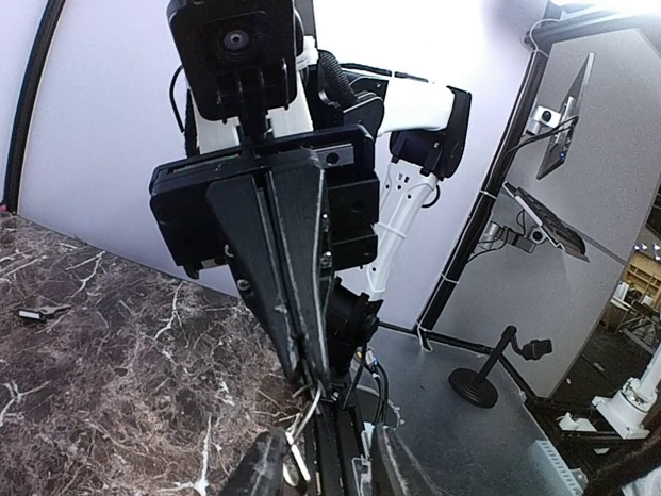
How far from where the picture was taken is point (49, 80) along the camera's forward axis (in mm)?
566

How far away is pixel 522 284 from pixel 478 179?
497mm

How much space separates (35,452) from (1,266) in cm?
36.0

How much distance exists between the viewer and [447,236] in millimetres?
762

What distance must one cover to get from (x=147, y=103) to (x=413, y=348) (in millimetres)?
739

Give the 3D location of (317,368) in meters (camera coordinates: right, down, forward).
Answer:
(-0.004, 0.036, 0.105)

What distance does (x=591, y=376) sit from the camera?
299.8cm

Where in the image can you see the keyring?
(312, 406)

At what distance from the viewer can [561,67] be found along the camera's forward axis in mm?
631

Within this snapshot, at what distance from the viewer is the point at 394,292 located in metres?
0.793

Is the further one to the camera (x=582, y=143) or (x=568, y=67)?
(x=582, y=143)

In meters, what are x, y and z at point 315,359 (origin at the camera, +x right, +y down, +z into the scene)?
(-0.004, 0.033, 0.105)

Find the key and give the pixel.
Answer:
[297,458]

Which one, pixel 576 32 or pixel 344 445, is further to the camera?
pixel 576 32

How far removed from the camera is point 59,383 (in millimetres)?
310

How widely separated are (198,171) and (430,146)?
370 mm

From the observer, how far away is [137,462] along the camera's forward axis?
27.8cm

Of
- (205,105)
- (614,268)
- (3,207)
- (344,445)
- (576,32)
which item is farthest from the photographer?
(614,268)

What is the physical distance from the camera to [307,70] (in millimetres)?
214
